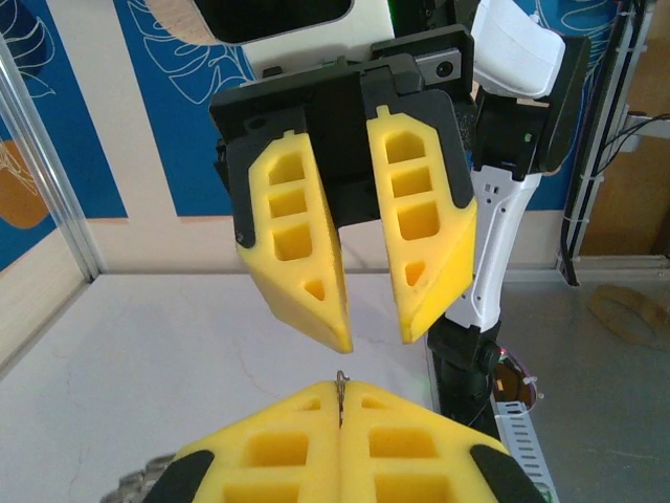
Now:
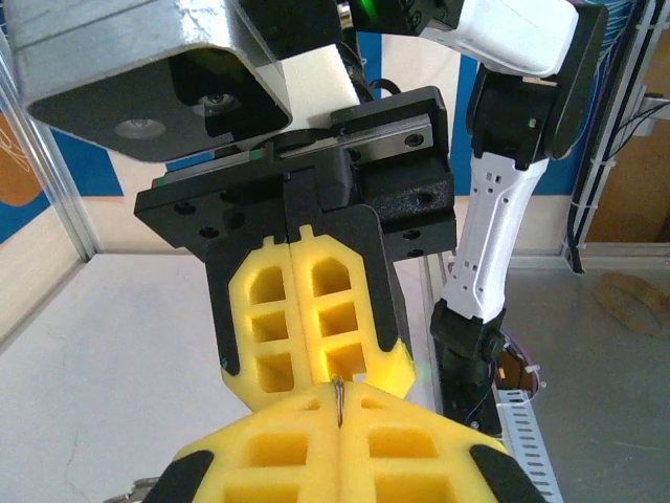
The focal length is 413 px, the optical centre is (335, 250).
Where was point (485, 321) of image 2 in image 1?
[482, 329]
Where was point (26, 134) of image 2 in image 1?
[35, 159]
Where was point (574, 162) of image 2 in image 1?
[564, 179]
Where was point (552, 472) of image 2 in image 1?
[551, 482]
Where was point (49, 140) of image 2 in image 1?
[56, 164]
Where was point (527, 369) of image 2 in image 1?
[524, 381]
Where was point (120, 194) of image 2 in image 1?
[125, 216]
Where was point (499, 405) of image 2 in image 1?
[498, 416]
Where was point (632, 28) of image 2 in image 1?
[613, 51]
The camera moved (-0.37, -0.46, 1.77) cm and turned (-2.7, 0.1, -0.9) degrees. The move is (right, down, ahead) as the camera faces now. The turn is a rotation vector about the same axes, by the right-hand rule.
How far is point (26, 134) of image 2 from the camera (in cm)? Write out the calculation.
In image 1: (35, 159)
Lens distortion: small
Without the rotation = (35, 159) rotated by (2.7, -0.1, 0.9) degrees = (32, 133)
Shift in x = 32 - 26 = 6 px, too small to triangulate
Depth ≈ 76.1 cm
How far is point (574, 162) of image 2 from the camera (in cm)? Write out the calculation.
In image 1: (564, 179)
Lens distortion: small
Without the rotation = (564, 179) rotated by (2.7, -0.1, 0.9) degrees = (566, 163)
Shift in x = 566 - 574 = -8 px, too small to triangulate
Depth ≈ 71.9 cm
